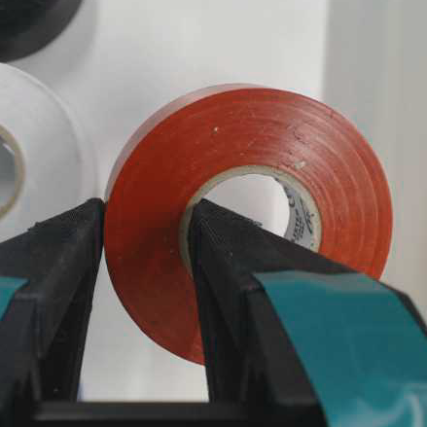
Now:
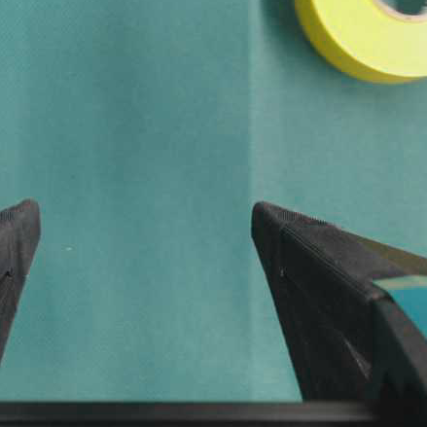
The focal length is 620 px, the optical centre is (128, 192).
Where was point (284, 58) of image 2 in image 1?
out of view
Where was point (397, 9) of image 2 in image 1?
out of view
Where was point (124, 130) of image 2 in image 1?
out of view
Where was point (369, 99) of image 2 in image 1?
out of view
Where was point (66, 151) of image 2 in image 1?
out of view
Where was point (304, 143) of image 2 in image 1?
out of view
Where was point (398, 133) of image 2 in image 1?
out of view
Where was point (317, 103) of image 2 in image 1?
out of view
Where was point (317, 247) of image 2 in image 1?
on the gripper
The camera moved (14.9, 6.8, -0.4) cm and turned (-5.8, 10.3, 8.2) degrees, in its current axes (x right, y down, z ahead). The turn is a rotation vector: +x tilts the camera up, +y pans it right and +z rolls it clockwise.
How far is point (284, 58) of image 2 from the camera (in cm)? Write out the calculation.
In image 1: out of view, so can't triangulate
Depth ≈ 23.1 cm
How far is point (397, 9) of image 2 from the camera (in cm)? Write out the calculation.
In image 1: out of view, so can't triangulate
Depth ≈ 23.3 cm
